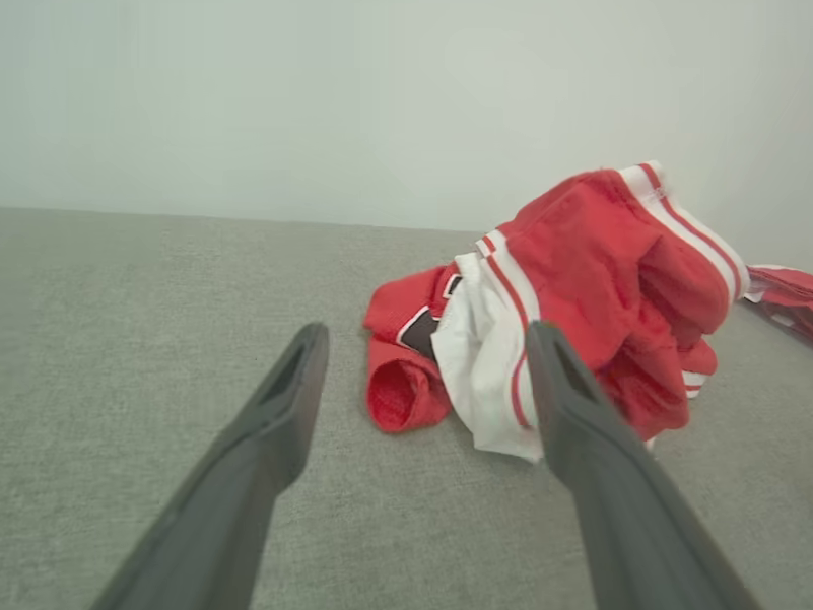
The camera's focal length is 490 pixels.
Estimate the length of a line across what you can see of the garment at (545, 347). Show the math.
Actual size ≈ 16.8 cm
Opposite edges: (406, 429), (725, 243)
Apparent size = √((725 - 406)² + (429 - 243)²) = 369 px
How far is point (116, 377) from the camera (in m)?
0.222
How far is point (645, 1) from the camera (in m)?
0.595
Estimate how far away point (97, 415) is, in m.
0.203
